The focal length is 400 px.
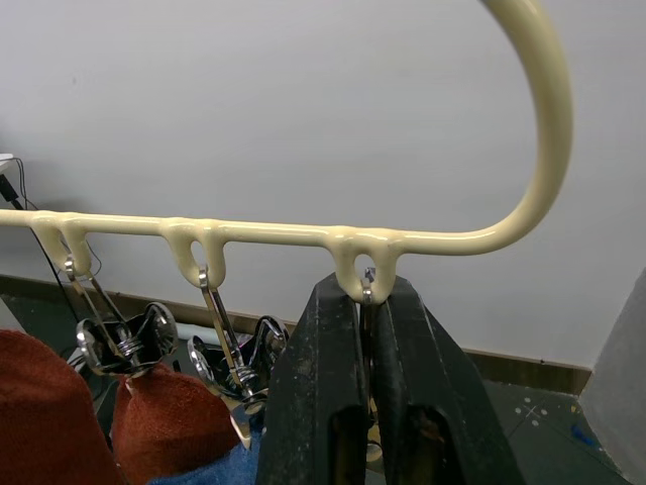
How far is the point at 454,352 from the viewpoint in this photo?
69 mm

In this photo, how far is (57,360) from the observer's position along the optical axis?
13.0cm

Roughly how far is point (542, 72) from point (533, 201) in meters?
0.02

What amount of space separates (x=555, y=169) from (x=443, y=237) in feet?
0.07

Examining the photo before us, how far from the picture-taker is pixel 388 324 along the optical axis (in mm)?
74

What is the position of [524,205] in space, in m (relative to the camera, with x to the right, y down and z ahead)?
(0.036, -0.006, 0.070)

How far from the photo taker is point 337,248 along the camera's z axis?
0.263 ft

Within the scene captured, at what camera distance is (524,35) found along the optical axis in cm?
6.4

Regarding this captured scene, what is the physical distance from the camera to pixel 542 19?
64 millimetres

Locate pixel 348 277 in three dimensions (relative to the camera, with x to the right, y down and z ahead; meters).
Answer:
(0.005, 0.008, 0.081)

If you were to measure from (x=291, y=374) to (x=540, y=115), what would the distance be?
0.200 feet

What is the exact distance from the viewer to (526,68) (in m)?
0.07

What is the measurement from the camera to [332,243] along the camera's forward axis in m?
0.08

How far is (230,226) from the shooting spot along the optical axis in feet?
0.29

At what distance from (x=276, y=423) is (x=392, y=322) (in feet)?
0.09

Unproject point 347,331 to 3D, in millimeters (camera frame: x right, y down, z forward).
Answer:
(5, 17, 71)

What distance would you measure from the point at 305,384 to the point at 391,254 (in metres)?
0.03
